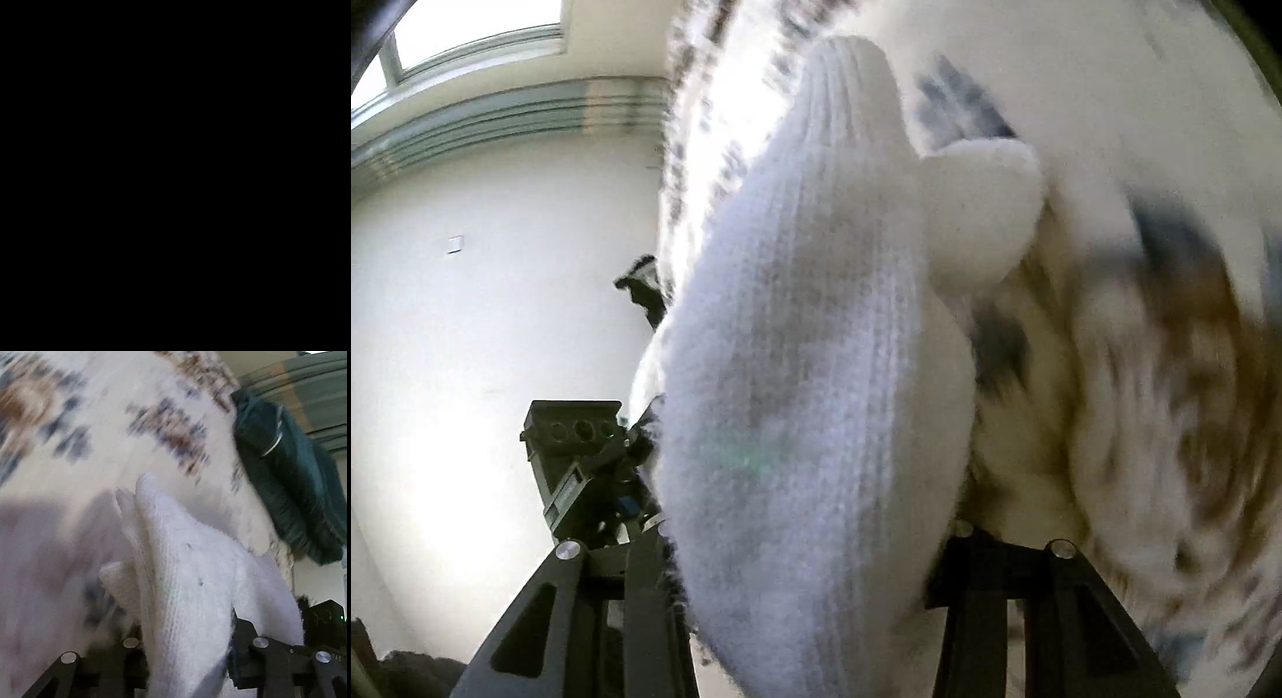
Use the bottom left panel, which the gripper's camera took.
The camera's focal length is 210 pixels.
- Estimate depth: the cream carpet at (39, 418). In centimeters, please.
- Depth: 19.0 centimeters.
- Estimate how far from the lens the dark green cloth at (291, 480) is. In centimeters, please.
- Maybe 63.2 centimeters.
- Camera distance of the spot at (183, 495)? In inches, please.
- Roughly 14.8 inches from the viewpoint.
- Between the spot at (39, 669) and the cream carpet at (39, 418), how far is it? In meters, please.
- I'd say 0.269 meters.
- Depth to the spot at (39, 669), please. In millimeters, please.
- Estimated at 131 millimeters.
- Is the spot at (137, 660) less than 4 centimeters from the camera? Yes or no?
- no
